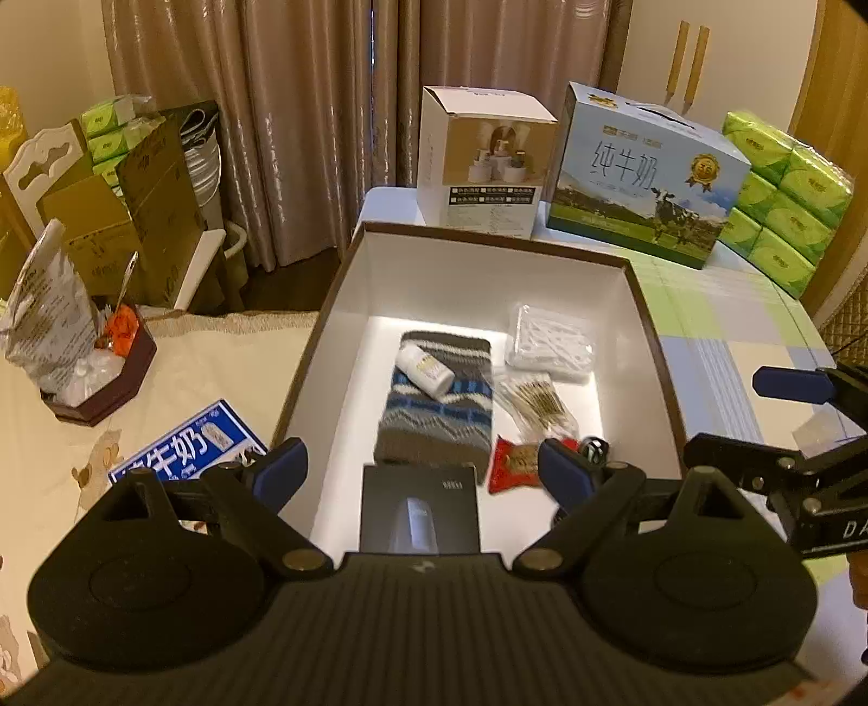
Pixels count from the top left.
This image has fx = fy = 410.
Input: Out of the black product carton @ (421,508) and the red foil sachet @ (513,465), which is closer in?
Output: The black product carton
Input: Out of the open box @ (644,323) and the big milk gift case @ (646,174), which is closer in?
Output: The open box
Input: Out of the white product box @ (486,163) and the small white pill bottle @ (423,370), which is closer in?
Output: The small white pill bottle
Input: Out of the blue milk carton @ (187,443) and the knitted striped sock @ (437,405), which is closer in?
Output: The knitted striped sock
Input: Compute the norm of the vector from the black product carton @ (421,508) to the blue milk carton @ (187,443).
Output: 411 millimetres
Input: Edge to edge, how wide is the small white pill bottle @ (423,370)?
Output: 29 millimetres
